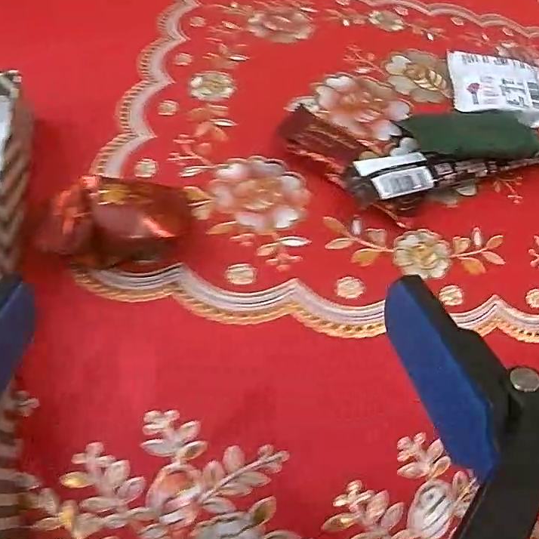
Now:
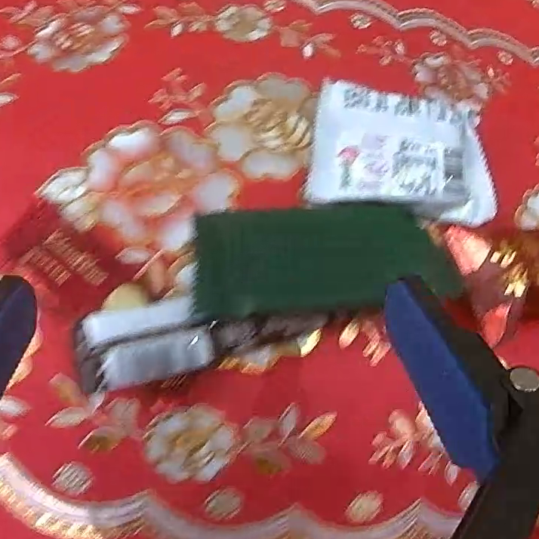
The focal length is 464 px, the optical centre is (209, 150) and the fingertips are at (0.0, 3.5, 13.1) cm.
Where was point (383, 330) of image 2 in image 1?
[516, 186]
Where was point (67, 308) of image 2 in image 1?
[333, 165]
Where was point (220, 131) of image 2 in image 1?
[392, 78]
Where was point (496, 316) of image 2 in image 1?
out of view
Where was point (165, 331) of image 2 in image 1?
[404, 167]
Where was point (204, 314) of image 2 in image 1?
[425, 155]
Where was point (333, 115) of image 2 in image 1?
[458, 68]
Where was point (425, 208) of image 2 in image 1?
[524, 115]
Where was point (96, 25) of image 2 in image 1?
[290, 18]
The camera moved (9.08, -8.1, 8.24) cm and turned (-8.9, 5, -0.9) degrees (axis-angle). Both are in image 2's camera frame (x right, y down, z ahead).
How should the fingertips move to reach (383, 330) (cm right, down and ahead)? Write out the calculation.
Same point in image 1: (516, 186)
Lens distortion: significant, but it mostly cancels in the depth
Corrected for the turn = (516, 186) rotated by (8.9, -5, 0.9) degrees = (461, 118)
Parallax in y = 118 - 330 = -212 px
Pixels from centre = 118 - 150 = -32 px
Depth = (focal length * move down - pixels from centre * move ahead) / parallax = (464 * (-8.1) - (-32) * 8.24) / (-212) = (-3758.4 - (-263.68)) / (-212) = -3494.72 / (-212) = 16.5 cm
Right of the camera ~ 6.9 cm
Down from the camera ~ 7.1 cm
From the fingertips = (right, down, depth) - fingertips = (6.9, 7.1, 16.5) - (0.0, 3.5, 13.1) = (6.9, 3.6, 3.4) cm
If I closed now, would that point be between the fingertips? no
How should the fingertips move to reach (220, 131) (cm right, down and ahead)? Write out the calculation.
Same point in image 1: (392, 78)
Lens distortion: too large to triangulate
Depth ~ 19.9 cm
Right of the camera = (x - centre x) * depth / focal length = (220 - 209) * 19.9 / 464 = 0.5 cm
Down from the camera = (y - centre y) * depth / focal length = (131 - 150) * 19.9 / 464 = -0.8 cm
From the fingertips = (right, down, depth) - fingertips = (0.5, -0.8, 19.9) - (0.0, 3.5, 13.1) = (0.5, -4.3, 6.8) cm
If I closed now, would that point be between the fingertips? no
